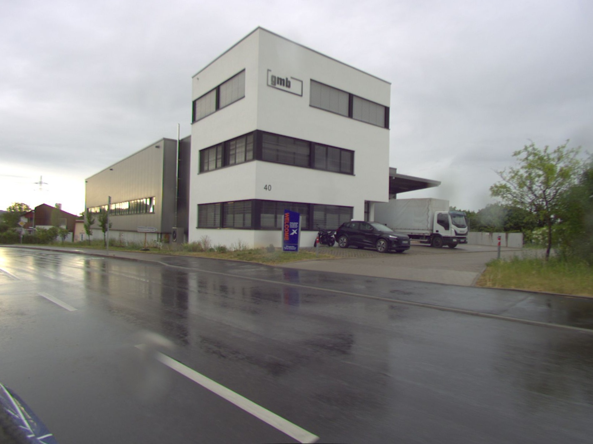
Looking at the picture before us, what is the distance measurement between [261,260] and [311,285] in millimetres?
7477

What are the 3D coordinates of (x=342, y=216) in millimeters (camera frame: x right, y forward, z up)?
(3027, 24299, 368)

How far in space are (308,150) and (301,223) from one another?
6.76m

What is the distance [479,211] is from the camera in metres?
47.6

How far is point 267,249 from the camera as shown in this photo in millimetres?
17615

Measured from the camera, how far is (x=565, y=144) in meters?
10.7

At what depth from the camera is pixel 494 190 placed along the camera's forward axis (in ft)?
37.2

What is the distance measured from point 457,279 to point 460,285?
696 mm

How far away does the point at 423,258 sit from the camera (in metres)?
16.8

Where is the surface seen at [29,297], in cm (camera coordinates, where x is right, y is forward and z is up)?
(-605, 857, -166)

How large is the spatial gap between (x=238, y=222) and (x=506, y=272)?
597 inches

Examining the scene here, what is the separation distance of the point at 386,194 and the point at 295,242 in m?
11.9

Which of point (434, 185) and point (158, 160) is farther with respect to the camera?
point (434, 185)

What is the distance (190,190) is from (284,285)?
43.3ft

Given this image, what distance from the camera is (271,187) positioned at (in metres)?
20.7

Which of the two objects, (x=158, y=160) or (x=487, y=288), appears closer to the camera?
(x=487, y=288)

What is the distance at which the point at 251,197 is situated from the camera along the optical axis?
20296 mm

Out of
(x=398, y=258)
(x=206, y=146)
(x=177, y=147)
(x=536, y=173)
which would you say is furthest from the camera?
(x=177, y=147)

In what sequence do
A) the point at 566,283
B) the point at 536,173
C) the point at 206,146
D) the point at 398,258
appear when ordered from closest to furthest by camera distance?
1. the point at 566,283
2. the point at 536,173
3. the point at 398,258
4. the point at 206,146

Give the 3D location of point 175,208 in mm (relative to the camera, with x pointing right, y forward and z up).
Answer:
(-9725, 30077, 1068)

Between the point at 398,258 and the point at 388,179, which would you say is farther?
the point at 388,179

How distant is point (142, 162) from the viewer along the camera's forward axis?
34.2 m

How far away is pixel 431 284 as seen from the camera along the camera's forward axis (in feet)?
30.4
